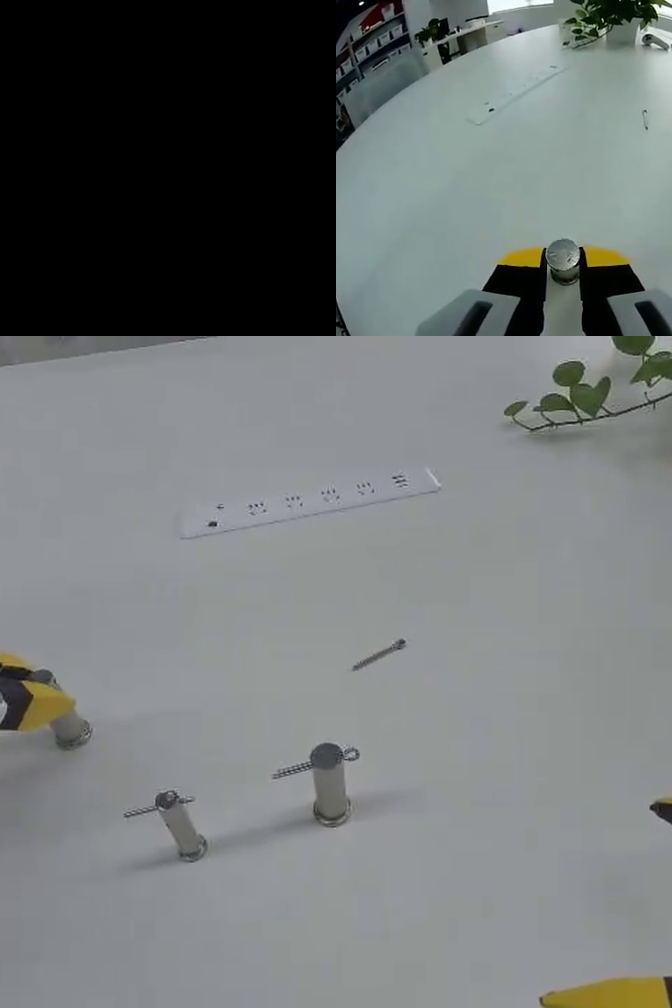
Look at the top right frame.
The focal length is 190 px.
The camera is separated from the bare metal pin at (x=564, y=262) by 9.6 centimetres.
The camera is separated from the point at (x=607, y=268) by 7.1 centimetres.
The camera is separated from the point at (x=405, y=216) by 23.2 centimetres.
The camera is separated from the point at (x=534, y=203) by 19.3 centimetres.
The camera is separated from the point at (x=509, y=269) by 8.5 centimetres.
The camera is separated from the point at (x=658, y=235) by 12.6 centimetres.
